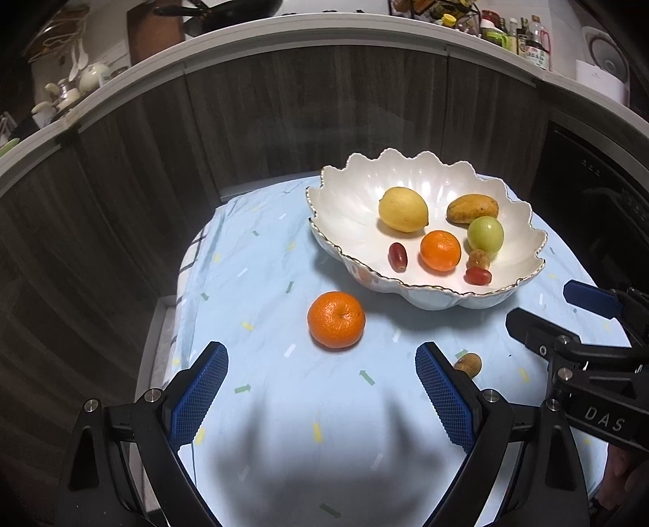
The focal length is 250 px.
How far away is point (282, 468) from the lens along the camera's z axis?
0.456 ft

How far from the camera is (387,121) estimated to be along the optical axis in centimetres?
48.8

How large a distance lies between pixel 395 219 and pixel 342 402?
20.3 centimetres

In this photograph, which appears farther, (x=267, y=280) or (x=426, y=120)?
(x=426, y=120)

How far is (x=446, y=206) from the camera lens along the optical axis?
0.33m

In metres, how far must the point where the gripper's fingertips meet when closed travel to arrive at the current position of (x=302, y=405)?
0.08

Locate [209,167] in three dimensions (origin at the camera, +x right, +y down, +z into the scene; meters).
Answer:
(-0.265, -0.258, 0.511)

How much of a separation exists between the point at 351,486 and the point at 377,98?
0.64m

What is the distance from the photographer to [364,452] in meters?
0.15

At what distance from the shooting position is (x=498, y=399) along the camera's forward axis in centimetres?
6.2

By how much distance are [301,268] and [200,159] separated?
16.89 inches

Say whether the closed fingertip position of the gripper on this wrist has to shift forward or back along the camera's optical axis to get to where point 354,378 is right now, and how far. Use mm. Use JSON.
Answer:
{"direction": "forward", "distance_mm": 58}

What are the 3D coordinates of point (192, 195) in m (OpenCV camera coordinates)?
(-0.329, -0.205, 0.551)

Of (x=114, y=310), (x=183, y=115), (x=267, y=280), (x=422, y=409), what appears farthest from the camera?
(x=114, y=310)

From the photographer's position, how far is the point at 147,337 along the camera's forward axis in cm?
68.7

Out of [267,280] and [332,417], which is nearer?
[332,417]

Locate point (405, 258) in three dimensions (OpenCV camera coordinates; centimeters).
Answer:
(8.8, -1.9, 25.2)

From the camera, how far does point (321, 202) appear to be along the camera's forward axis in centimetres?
27.8

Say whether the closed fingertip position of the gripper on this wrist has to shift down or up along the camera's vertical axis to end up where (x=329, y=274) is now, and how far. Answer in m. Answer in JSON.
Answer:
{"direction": "up", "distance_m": 0.037}

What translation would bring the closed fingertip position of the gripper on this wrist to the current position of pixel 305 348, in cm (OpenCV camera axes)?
(-1.4, 2.8, 8.0)

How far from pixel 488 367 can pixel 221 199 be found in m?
0.63

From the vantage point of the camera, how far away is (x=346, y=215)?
1.016 feet

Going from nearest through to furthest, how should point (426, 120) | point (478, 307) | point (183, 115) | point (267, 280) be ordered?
point (478, 307), point (267, 280), point (183, 115), point (426, 120)

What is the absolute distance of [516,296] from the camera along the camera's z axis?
0.727ft

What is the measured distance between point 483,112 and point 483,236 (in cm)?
52.2

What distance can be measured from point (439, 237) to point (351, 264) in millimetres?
115

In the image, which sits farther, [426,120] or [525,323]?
[426,120]
